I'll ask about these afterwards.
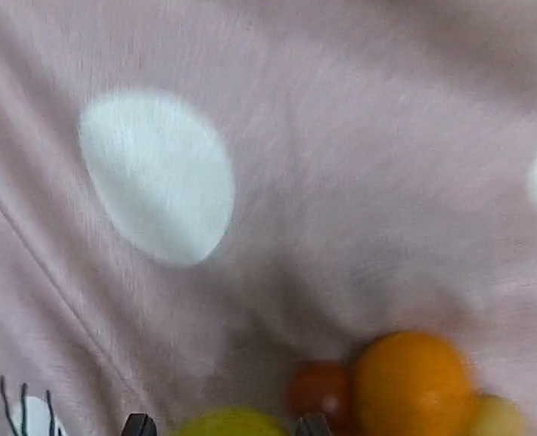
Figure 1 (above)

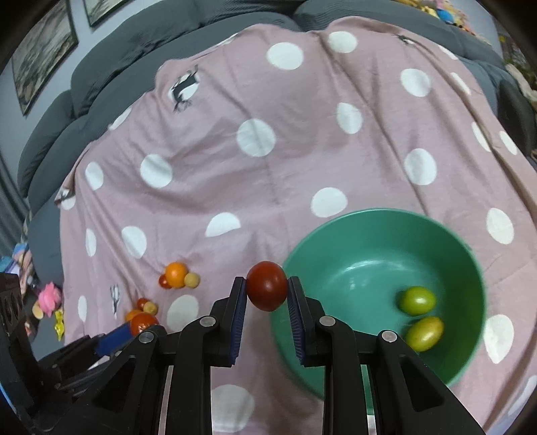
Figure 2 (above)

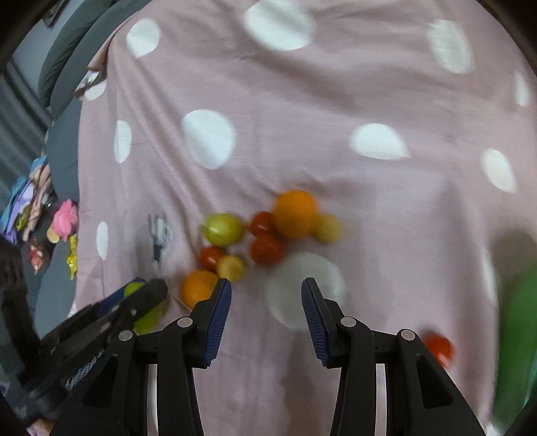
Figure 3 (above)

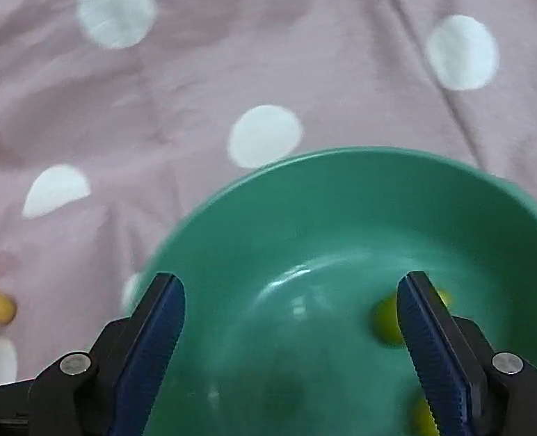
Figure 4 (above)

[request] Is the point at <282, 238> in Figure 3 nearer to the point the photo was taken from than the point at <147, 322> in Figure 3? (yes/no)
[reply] no
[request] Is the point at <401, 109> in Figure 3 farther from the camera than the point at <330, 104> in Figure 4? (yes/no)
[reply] no
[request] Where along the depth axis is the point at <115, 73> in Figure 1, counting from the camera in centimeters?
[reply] 19.5 cm
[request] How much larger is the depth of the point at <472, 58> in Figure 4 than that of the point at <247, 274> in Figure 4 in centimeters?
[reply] 6.7 cm
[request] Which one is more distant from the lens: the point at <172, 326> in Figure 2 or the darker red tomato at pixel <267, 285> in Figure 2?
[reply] the point at <172, 326> in Figure 2
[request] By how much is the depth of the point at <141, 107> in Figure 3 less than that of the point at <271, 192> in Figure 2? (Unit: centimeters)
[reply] 19.5 cm
